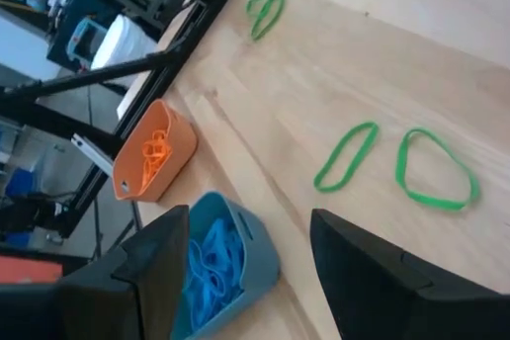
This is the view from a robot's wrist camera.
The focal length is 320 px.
Measure how far the blue basket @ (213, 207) is from the gripper's fingertips.
22.1 cm.
